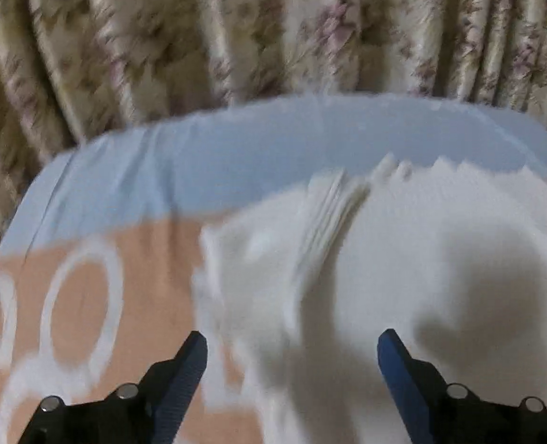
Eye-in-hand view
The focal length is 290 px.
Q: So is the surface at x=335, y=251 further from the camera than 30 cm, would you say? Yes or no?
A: no
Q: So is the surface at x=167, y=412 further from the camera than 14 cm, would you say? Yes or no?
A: no
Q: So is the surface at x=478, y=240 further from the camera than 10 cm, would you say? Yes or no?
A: yes
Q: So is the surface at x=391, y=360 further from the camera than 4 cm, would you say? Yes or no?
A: yes
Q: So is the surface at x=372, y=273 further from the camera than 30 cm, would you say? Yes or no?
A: no
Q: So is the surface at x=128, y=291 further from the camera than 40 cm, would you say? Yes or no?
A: no
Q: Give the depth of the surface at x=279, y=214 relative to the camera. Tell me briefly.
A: 24.5 cm from the camera.
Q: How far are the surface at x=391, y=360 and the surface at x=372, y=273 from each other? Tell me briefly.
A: Just about 11.0 cm.
